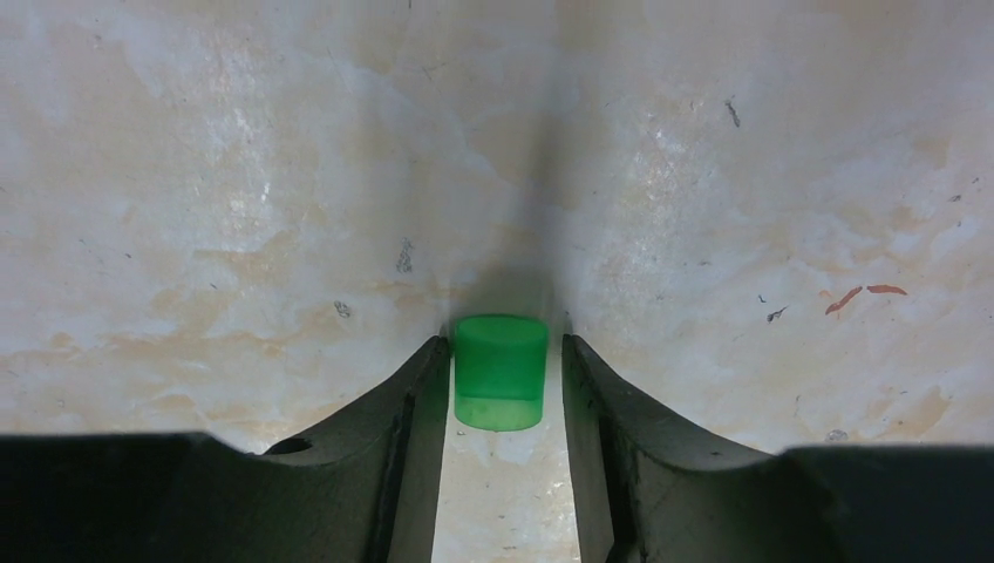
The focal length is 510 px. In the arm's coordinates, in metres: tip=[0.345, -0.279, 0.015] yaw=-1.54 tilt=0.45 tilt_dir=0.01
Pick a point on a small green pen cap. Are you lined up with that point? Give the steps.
Small green pen cap: at (501, 370)
Spot straight below the gripper: (505, 347)
Error right in the picture ~ -0.001 m
Error up in the picture ~ 0.000 m
Picture right, in the arm's axes = (cos(yaw), sin(yaw)) = (cos(-1.54), sin(-1.54)) = (0.031, -1.000)
Picture up, in the arm's axes = (-sin(yaw), cos(yaw)) = (1.000, 0.031)
Move = error right * picture right + error up * picture up = -0.001 * (0.031, -1.000) + 0.000 * (1.000, 0.031) = (0.000, 0.001) m
Target = tip + move = (0.345, -0.279) + (0.000, 0.001) = (0.345, -0.278) m
Length of the move = sqrt(0.000**2 + 0.001**2) = 0.001 m
Lined up (within 0.02 m)? 0.001 < 0.02, so yes
